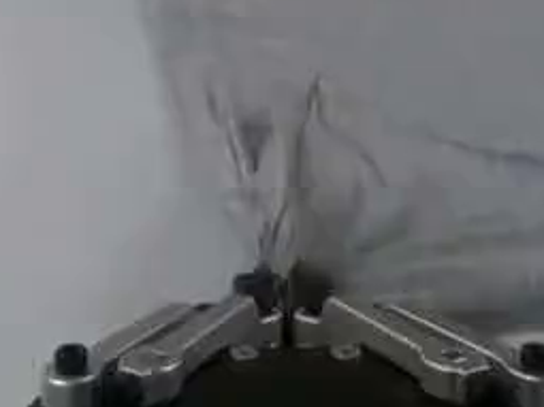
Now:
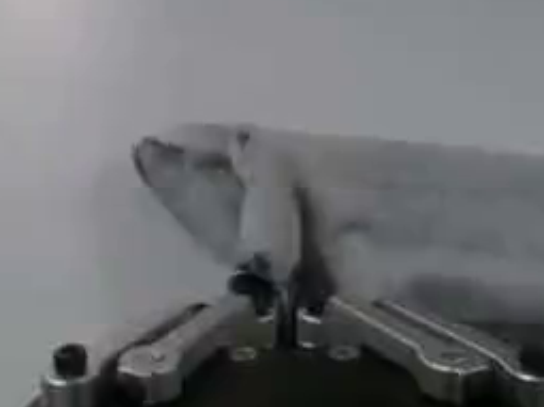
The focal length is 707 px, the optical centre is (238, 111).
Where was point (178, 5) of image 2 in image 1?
[92, 63]
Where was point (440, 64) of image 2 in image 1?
[389, 94]
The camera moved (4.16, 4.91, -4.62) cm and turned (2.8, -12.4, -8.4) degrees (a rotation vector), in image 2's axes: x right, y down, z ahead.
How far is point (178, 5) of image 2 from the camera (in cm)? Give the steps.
In image 1: (92, 63)
Lens distortion: small
Corrected for the turn = (92, 63) rotated by (-2.8, 12.4, 8.4) degrees = (253, 89)
Parallax in y = 89 − 5 = 84 px
Pixels from centre = 89 − 111 = -22 px
Depth = (focal length × move down − pixels from centre × move ahead) ÷ parallax = (707 × 4.91 − (-22) × (-4.62)) ÷ 84 = (3471.37 − 101.64) ÷ 84 = 3369.73 ÷ 84 = 40.1 cm
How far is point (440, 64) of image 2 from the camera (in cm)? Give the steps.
In image 1: (389, 94)
Lens distortion: small
Corrected for the turn = (389, 94) rotated by (-2.8, 12.4, 8.4) degrees = (558, 164)
Parallax in x = 558 − 440 = 118 px
Pixels from centre = 558 − 238 = 320 px
Depth = (focal length × move right − pixels from centre × move ahead) ÷ parallax = (707 × 4.16 − 320 × (-4.62)) ÷ 118 = (2941.12 − (-1478.4)) ÷ 118 = 4419.52 ÷ 118 = 37.5 cm
